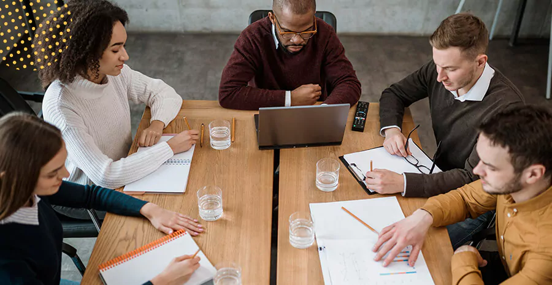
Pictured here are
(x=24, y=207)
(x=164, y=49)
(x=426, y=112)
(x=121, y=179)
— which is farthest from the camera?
(x=164, y=49)

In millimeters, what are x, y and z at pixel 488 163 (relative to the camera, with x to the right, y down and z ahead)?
(604, 59, 1273)

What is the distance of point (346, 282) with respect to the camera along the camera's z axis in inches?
50.9

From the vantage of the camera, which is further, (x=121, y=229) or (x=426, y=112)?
(x=426, y=112)

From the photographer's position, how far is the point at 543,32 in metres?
4.30

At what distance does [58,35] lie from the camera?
5.21ft

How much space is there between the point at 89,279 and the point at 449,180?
1.25 m

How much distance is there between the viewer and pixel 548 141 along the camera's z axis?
1213mm

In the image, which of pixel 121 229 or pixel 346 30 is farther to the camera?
pixel 346 30

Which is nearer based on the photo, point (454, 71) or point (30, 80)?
point (454, 71)

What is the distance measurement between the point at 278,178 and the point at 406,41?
10.1ft

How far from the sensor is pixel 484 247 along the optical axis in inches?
96.7

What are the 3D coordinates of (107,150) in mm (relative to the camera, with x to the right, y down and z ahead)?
(-689, 33, 1835)

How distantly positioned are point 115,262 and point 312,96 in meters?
1.12

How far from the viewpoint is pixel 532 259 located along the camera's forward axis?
1.26 meters

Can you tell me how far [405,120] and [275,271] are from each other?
0.90m

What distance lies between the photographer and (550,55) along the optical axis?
3463 mm

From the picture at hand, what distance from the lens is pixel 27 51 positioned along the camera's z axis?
409 centimetres

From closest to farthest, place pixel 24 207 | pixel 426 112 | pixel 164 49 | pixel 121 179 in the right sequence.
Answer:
pixel 24 207 < pixel 121 179 < pixel 426 112 < pixel 164 49

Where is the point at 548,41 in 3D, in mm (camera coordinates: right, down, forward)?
(2577, -959, 4246)

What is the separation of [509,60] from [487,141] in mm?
3191

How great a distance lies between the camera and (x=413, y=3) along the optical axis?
13.8 ft

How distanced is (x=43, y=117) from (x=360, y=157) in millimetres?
1210
